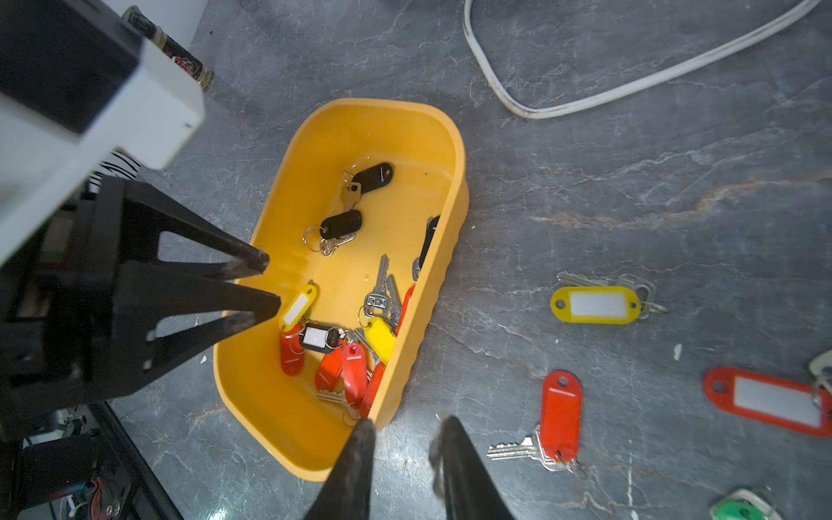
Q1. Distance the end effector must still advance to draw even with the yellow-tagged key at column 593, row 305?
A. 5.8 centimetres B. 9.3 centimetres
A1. B

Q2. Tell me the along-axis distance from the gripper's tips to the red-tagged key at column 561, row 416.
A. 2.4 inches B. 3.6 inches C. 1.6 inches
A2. A

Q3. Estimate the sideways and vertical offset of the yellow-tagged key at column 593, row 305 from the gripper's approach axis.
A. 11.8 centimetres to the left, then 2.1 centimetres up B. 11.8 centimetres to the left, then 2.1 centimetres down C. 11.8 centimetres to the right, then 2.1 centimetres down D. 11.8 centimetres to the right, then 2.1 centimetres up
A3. C

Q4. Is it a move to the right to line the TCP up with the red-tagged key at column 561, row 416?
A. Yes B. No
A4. A

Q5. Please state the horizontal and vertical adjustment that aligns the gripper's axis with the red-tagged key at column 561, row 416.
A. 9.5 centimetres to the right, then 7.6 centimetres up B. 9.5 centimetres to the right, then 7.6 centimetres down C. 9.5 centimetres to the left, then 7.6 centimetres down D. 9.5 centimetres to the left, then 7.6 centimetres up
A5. B

